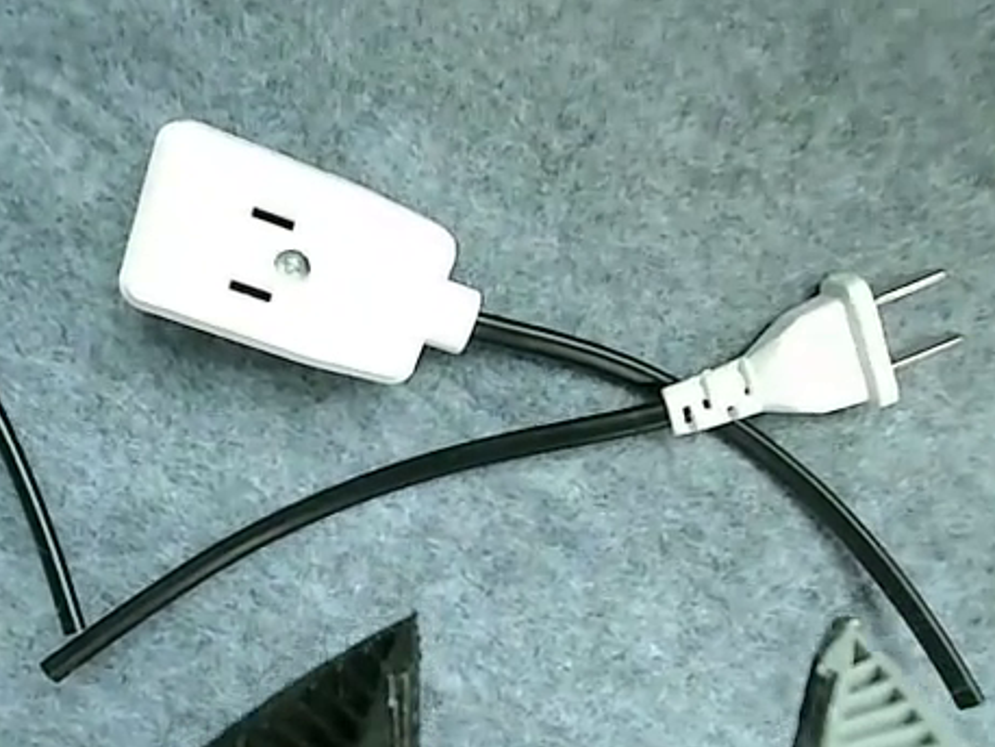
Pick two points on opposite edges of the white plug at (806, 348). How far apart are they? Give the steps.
Physical size ≈ 1.9 cm
Endpoints: (800, 304), (816, 413)
Size in the image = √((816 − 800)² + (413 − 304)²) = 110 px
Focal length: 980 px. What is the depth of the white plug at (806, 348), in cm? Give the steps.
Distance from the camera = focal length × physical size ÷ size in the image = 980 × 1.9 ÷ 110 = 16.9 cm
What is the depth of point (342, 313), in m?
0.156
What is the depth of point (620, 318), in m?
0.177
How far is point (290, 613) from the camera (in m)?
0.198
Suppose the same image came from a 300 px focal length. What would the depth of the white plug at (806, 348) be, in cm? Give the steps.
Distance from the camera = focal length × physical size ÷ size in the image = 300 × 1.9 ÷ 110 = 5.2 cm
